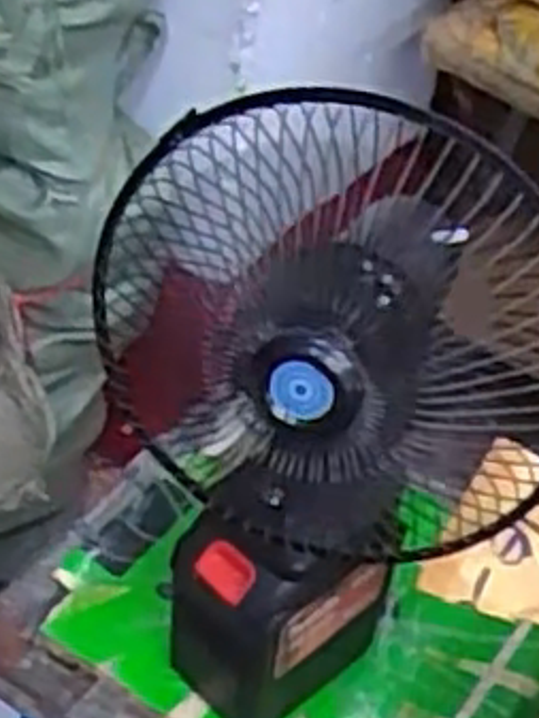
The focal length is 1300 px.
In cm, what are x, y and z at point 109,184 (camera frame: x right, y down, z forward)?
(-16.5, -18.0, 134.4)

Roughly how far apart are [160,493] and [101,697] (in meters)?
0.160

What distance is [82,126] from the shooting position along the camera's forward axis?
1.178m

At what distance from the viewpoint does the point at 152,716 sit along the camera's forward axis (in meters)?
0.749

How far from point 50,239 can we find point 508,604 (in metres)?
0.790

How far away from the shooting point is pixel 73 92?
1.157 m

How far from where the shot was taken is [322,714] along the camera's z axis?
765 millimetres

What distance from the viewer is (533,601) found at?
0.553 metres

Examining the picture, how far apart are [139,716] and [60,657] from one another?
65 millimetres

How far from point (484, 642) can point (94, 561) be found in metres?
0.248

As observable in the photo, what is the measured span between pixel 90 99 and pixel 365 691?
62.7cm

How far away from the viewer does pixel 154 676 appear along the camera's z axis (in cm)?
76.6

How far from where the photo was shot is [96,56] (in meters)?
1.167

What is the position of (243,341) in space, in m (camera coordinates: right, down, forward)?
(-0.010, -0.007, 0.518)

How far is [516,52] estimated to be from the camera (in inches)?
52.12

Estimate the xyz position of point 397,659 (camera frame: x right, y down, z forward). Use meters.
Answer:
(0.078, 0.183, 0.796)

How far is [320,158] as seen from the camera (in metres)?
0.556

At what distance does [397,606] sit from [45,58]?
1.895ft
